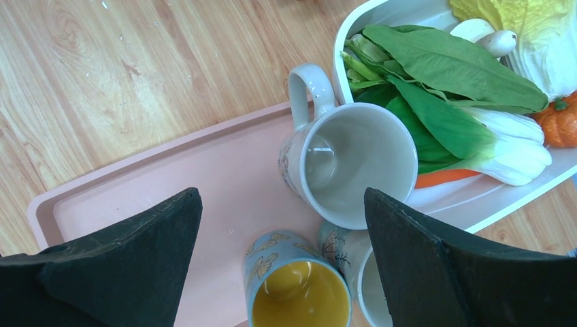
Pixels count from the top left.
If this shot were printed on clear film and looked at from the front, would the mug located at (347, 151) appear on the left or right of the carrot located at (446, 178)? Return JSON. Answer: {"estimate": "left"}
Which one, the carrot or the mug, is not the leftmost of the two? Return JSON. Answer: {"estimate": "the carrot"}
